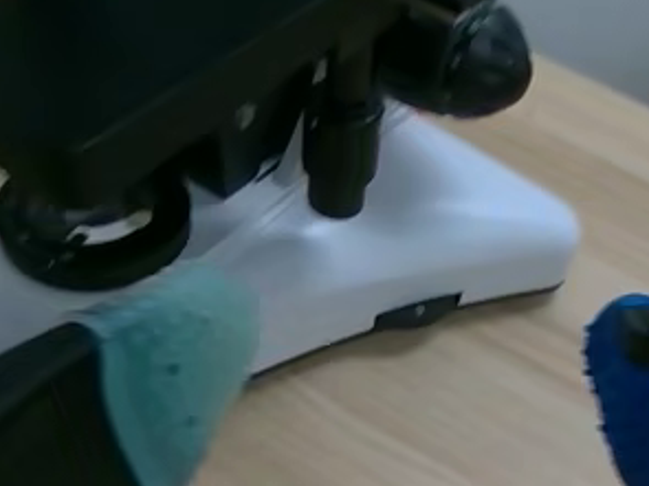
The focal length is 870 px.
distance from point (67, 223) to point (467, 269) (cm): 16.4
viewer distance to point (467, 269) (cm): 37.9
estimated depth of point (89, 275) (cm): 30.2
depth reading for point (67, 223) (cm): 30.9
farther from lens, point (135, 471) or point (311, 482): point (311, 482)
point (482, 161) distance from viewpoint (cm): 40.5
point (597, 168) distance from viewpoint (cm): 49.0
